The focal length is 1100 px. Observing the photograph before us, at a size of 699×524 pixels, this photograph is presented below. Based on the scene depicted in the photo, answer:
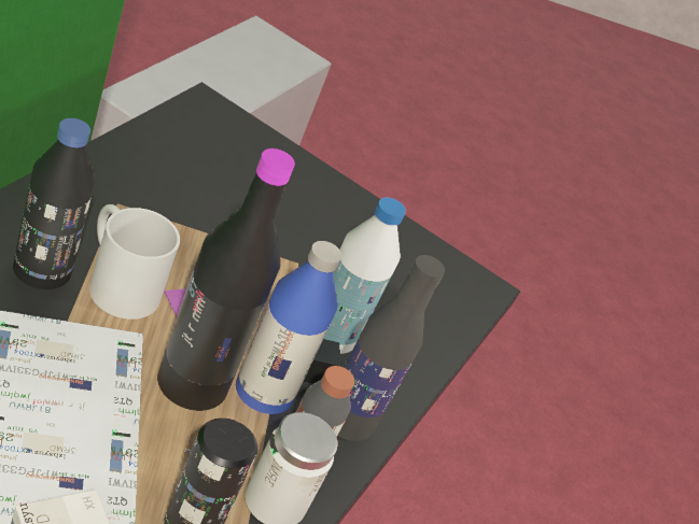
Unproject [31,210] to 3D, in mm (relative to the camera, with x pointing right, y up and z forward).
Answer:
(-322, 52, 1113)

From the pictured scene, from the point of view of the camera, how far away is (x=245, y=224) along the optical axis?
992 mm

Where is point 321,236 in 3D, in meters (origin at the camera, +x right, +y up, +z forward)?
(-0.036, 0.033, 1.404)

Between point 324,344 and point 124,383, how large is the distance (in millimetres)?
223

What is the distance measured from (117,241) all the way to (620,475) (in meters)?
1.61

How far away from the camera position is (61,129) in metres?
1.06

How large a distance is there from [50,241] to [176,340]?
0.17m

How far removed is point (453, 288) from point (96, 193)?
464 mm

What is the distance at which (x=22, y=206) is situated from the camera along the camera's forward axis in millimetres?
1255

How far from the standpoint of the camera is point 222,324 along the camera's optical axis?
1.04 metres

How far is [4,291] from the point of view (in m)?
1.15

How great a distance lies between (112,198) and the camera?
131.8 centimetres

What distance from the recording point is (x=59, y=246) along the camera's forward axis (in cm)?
113.7

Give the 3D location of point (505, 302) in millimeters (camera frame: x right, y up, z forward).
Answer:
(203, -53, 1434)

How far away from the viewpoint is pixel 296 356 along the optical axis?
1.10 m

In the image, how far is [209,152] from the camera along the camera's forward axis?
145.3 cm

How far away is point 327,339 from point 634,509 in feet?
4.61

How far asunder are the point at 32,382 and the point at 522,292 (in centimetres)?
192.7
